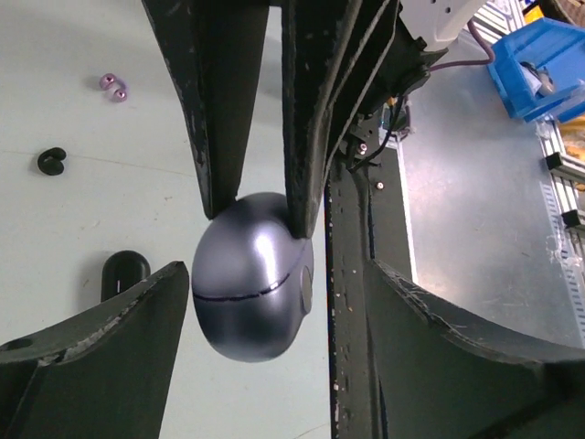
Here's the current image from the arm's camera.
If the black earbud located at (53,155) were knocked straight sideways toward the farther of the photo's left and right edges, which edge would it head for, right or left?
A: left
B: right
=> B
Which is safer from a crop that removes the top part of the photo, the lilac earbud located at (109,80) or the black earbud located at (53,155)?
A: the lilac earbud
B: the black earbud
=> B
